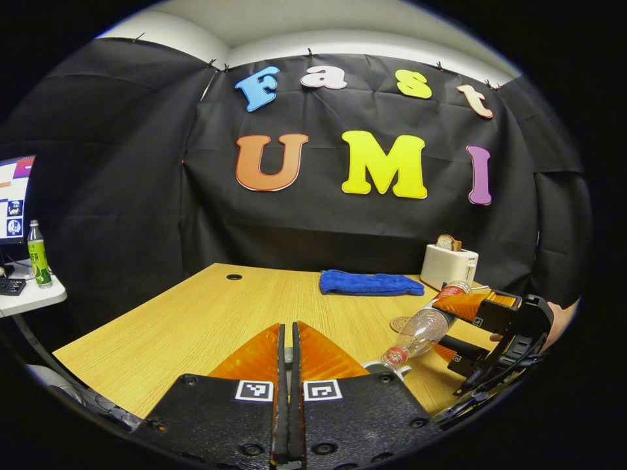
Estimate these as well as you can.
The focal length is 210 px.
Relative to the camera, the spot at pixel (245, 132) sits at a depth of eighty-two centimetres.
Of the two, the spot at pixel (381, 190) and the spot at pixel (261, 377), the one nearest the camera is the spot at pixel (261, 377).
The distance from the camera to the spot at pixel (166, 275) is seventy-five centimetres.
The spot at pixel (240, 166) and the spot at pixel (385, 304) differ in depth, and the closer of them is the spot at pixel (385, 304).
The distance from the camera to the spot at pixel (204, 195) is eighty-one centimetres.
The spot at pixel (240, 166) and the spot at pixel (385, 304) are eighty centimetres apart.
